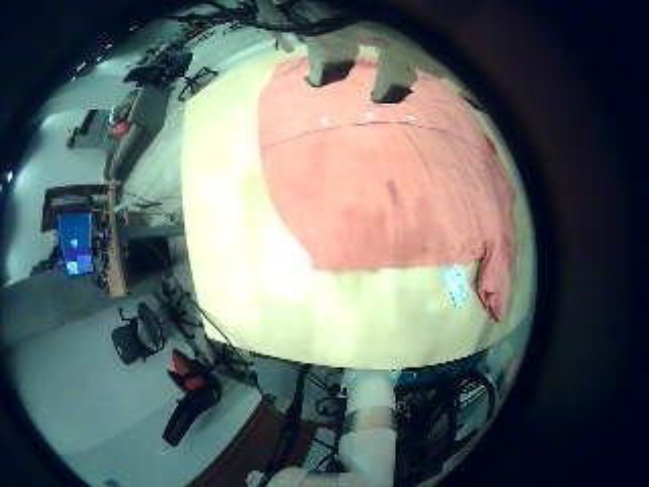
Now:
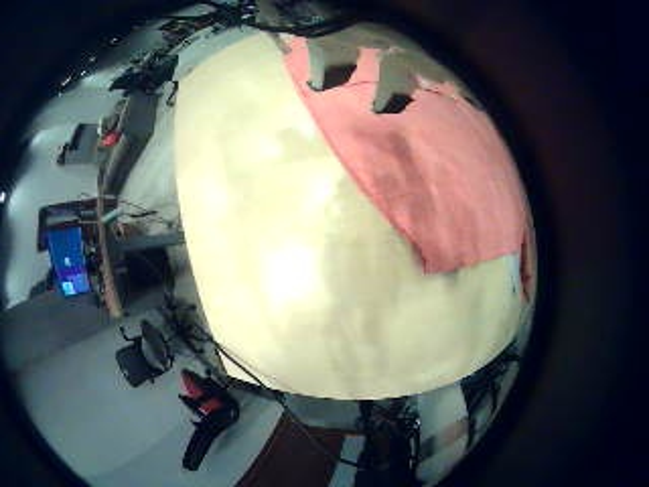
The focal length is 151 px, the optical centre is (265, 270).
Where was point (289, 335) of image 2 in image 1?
[242, 303]
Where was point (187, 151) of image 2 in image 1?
[190, 175]
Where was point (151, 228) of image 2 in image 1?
[153, 219]
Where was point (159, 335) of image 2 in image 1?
[154, 318]
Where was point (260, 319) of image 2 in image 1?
[227, 292]
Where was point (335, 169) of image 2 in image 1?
[269, 206]
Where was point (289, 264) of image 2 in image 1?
[242, 259]
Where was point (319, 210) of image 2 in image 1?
[258, 229]
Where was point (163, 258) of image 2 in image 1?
[164, 247]
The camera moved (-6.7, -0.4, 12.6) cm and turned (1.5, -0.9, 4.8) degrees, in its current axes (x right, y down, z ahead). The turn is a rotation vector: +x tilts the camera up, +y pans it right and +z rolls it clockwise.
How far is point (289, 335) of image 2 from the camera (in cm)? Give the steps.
In image 1: (242, 303)
Lens distortion: small
Corrected for the turn = (242, 303) rotated by (-1.5, 0.9, -4.8) degrees = (247, 309)
Disparity in x = 247 - 289 = -42 px
Pixels from centre = 247 - 265 = -18 px
Depth = (focal length · move right - pixels from centre · move ahead) / disparity = (151 · (-6.7) - (-18) · 12.6) / (-42) = (-1011.7 - (-226.8)) / (-42) = -784.9 / (-42) = 18.7 cm
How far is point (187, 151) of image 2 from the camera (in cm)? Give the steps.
In image 1: (190, 175)
Lens distortion: too large to triangulate
Estimated depth ≈ 20.3 cm
